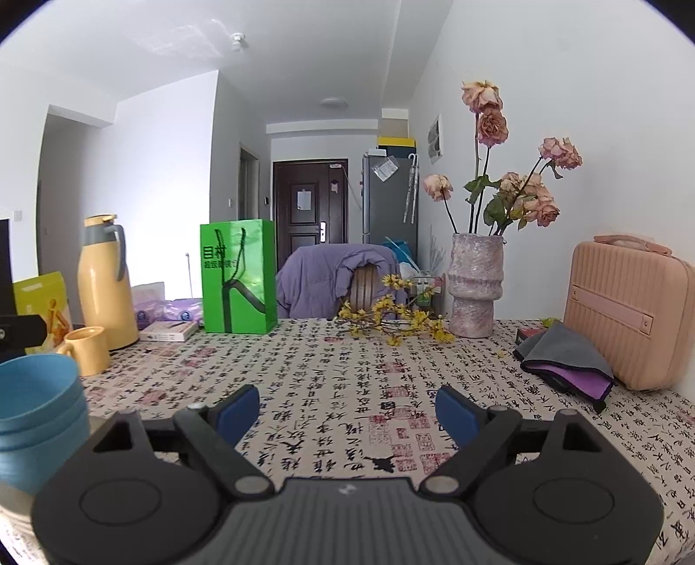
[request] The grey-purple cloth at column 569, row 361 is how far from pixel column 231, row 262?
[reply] about 0.75m
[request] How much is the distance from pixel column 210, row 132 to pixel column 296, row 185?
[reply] about 2.43m
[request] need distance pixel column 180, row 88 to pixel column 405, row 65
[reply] about 2.33m
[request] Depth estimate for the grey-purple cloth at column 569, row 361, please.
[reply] about 0.45m
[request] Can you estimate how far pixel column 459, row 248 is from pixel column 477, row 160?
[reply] about 0.21m
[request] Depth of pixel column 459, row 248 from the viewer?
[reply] about 0.72m
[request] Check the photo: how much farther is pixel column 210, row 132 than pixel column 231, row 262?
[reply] about 1.85m
